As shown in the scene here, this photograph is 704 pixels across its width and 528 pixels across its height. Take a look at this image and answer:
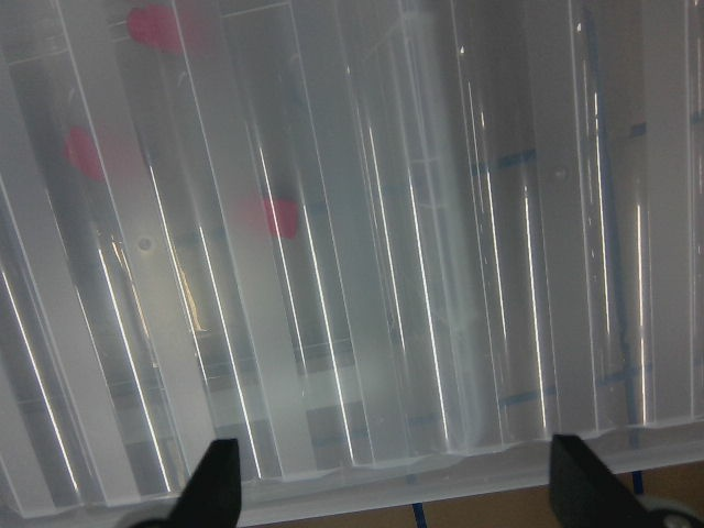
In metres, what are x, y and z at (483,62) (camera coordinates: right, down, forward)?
(0.070, -0.112, 0.287)

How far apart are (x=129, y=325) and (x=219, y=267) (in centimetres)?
7.4

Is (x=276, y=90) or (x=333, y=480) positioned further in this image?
(x=333, y=480)

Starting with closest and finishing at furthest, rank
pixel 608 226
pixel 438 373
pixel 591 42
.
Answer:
1. pixel 591 42
2. pixel 608 226
3. pixel 438 373

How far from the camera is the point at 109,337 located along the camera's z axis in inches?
13.11

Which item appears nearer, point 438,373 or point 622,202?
point 622,202

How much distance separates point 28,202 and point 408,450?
0.290 meters

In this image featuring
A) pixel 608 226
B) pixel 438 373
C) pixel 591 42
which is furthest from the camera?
pixel 438 373

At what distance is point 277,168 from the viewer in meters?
0.303

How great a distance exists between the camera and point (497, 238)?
0.310 meters

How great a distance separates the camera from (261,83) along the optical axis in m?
0.292

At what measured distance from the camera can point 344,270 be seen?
12.49 inches

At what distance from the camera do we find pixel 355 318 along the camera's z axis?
324 mm

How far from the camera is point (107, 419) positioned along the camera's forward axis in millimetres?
347

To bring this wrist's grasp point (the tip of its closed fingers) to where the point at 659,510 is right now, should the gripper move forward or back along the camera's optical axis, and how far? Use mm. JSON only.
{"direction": "back", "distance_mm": 53}

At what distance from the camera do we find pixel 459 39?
0.285m

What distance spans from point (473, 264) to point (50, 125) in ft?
0.878

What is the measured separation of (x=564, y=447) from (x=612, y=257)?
0.207 metres

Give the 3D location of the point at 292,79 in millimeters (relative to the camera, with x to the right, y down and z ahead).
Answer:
(-38, -104, 291)

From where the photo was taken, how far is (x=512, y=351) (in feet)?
1.071

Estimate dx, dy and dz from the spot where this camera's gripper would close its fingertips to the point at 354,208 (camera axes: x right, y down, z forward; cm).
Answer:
(-1.3, -9.2, 14.9)

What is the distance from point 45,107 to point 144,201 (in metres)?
0.078

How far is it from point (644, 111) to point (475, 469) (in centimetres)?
24.4

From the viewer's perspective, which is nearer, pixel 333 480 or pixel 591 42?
pixel 591 42

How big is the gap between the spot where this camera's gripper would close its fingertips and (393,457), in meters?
0.196

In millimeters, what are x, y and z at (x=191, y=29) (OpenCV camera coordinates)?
(-94, -130, 285)

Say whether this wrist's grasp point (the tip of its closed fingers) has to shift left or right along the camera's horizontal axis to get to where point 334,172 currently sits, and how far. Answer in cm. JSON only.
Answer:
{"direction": "left", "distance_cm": 2.5}
